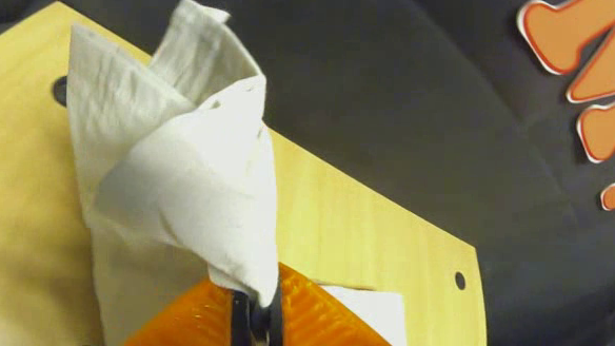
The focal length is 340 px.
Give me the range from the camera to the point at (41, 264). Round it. Looks like 10 inches.
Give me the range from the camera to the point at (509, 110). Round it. Looks like 17 inches.
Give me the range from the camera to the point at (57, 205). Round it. Looks like 11 inches.
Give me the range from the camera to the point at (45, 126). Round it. Looks like 12 inches.
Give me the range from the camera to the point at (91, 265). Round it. Looks like 11 inches.
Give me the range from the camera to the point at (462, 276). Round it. Looks like 29 inches.
